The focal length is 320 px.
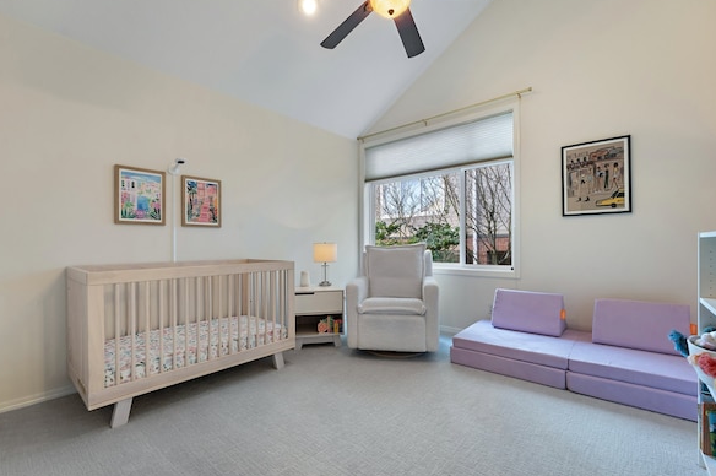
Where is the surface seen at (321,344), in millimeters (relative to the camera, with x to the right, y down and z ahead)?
(-380, 1115, 3366)

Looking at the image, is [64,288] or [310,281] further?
[310,281]

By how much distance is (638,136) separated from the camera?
2662mm

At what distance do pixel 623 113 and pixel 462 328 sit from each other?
245 cm

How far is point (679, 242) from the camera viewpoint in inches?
98.8

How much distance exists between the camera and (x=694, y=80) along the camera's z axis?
2.46 meters

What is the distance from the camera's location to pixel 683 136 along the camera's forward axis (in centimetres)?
250

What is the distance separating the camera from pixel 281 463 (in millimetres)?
1539

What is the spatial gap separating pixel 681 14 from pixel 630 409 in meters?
2.94

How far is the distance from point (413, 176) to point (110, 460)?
3.68 meters

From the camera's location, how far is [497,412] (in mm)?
1984

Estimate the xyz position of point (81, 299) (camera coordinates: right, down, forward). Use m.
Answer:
(-1.62, 0.36, 1.88)

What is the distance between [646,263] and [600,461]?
184cm

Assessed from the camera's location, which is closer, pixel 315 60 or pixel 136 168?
pixel 136 168

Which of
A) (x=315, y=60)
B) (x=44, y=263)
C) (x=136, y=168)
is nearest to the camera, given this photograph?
(x=44, y=263)

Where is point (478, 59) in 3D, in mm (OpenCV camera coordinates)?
(1295, -1912, 3501)

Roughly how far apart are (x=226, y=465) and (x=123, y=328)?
60.2 inches

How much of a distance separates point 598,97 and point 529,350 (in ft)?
7.39

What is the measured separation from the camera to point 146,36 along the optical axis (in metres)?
2.45

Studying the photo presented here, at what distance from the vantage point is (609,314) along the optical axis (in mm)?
2532

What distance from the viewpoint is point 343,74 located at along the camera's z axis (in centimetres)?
349

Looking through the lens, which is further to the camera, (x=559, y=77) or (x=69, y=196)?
(x=559, y=77)

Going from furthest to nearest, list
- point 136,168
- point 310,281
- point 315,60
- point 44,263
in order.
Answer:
point 310,281 > point 315,60 > point 136,168 > point 44,263
